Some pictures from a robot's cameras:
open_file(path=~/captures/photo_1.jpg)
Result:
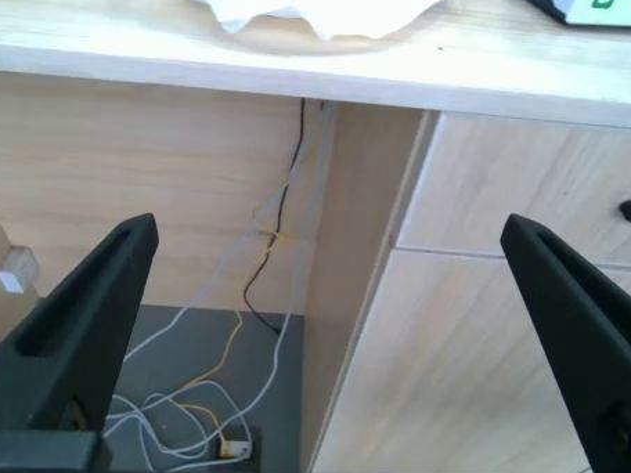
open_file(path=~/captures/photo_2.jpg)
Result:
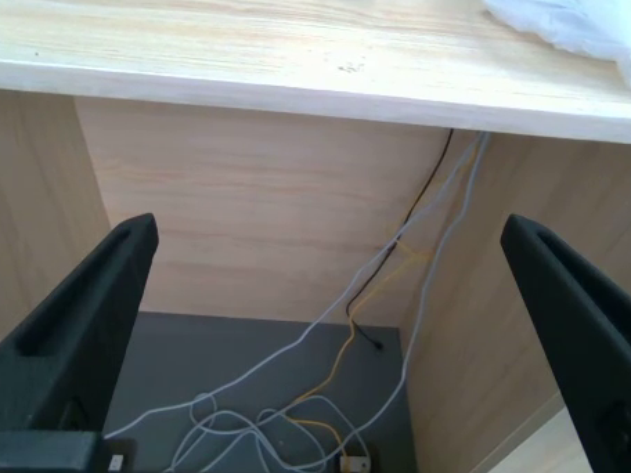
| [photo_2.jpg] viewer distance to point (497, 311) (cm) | 75.7 |
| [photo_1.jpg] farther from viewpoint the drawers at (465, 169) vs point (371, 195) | point (371, 195) |
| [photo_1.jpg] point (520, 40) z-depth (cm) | 33.5 |
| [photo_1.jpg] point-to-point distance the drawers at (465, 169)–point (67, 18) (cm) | 30.1 |
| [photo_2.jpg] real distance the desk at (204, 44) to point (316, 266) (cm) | 80.1 |
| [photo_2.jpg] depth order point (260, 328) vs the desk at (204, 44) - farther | point (260, 328) |
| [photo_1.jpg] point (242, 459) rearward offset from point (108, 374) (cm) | 91.2 |
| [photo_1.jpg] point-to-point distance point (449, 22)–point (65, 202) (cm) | 89.9 |
